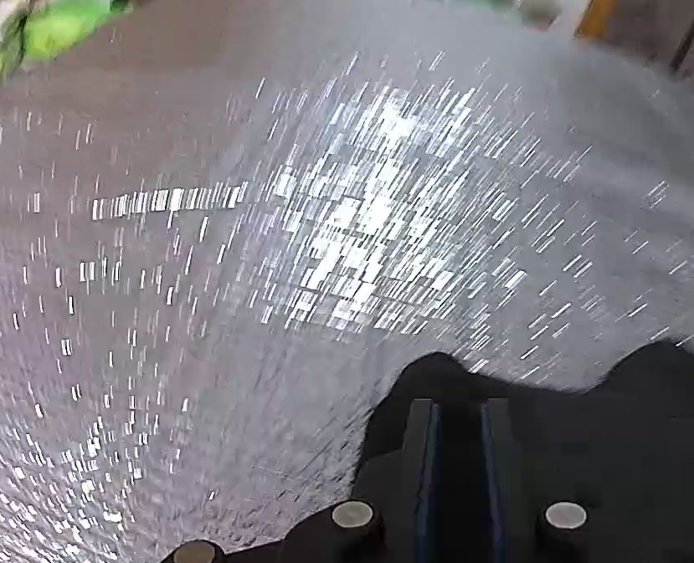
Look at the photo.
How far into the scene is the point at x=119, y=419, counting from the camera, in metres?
0.128 m, roughly.
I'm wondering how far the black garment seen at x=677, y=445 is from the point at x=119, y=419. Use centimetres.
About 16.5 cm apart.
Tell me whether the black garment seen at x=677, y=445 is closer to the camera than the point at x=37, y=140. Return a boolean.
True
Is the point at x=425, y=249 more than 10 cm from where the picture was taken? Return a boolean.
True
